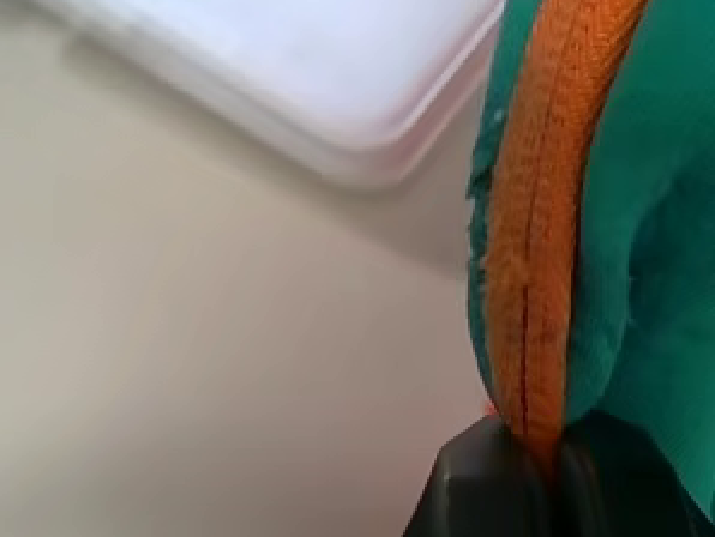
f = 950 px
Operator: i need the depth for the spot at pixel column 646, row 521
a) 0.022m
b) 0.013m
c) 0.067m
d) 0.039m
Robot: c)
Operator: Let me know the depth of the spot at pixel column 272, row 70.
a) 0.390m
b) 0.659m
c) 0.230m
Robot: c)
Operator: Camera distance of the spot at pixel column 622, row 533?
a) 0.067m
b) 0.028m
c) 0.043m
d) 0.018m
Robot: a)
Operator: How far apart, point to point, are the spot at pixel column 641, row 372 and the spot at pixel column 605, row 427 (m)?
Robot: 0.011m
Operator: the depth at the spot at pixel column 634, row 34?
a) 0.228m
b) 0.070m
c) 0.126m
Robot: b)
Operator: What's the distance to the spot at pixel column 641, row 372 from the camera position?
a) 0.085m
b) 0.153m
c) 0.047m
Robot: a)
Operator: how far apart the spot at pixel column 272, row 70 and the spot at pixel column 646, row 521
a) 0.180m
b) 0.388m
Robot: a)
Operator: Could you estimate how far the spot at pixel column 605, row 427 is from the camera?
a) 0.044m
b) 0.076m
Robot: b)
